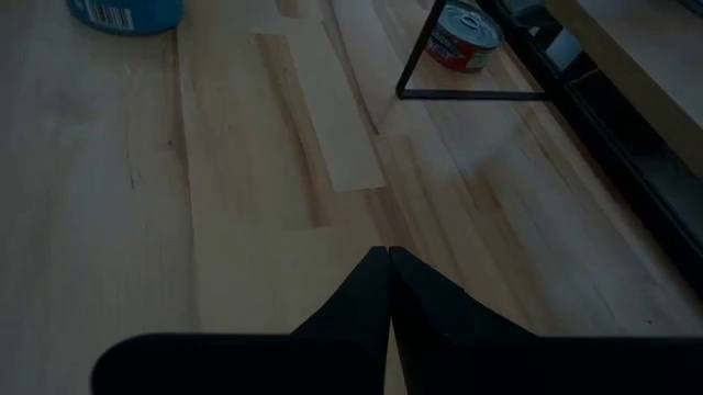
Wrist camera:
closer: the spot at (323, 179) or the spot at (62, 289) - The spot at (62, 289).
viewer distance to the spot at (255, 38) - 31.4 cm.
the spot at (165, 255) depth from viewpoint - 19.2 cm.
